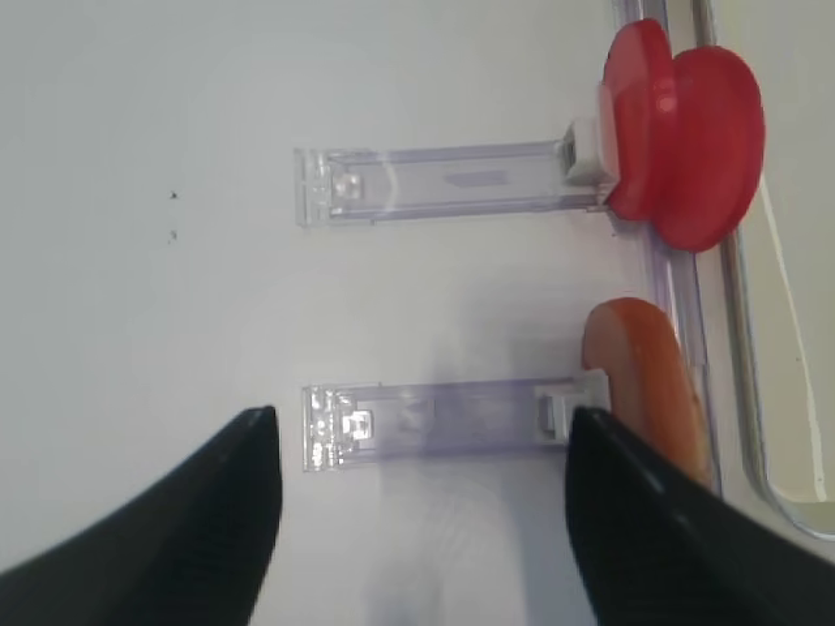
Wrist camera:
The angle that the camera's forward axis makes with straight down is 6°.
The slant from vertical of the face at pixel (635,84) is 7°.
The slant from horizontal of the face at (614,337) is 88°.
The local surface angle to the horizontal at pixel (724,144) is 60°.
